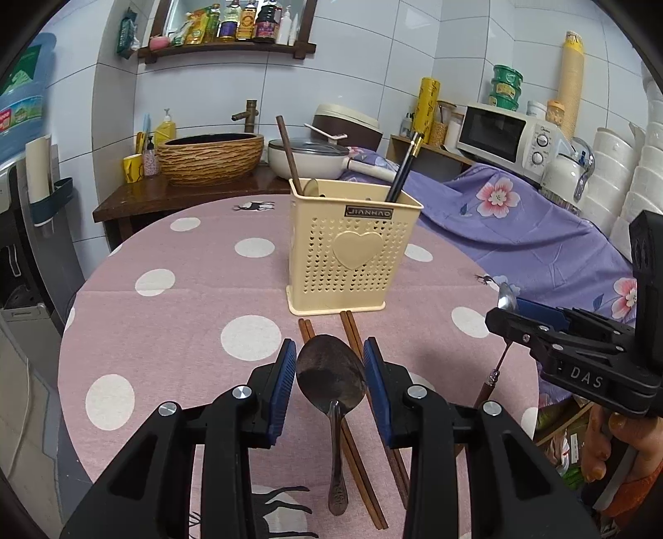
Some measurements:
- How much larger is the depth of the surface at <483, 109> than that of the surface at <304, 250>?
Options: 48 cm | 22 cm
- 48 cm
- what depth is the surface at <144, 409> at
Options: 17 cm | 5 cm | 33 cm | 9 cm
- 17 cm
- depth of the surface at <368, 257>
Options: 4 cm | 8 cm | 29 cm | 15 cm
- 29 cm
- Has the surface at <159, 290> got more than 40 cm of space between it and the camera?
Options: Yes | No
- No
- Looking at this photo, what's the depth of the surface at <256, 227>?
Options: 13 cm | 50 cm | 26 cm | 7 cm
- 50 cm
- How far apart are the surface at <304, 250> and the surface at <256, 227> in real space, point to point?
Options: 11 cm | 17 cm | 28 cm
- 28 cm
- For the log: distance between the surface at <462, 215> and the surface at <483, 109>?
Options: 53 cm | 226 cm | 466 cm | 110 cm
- 53 cm
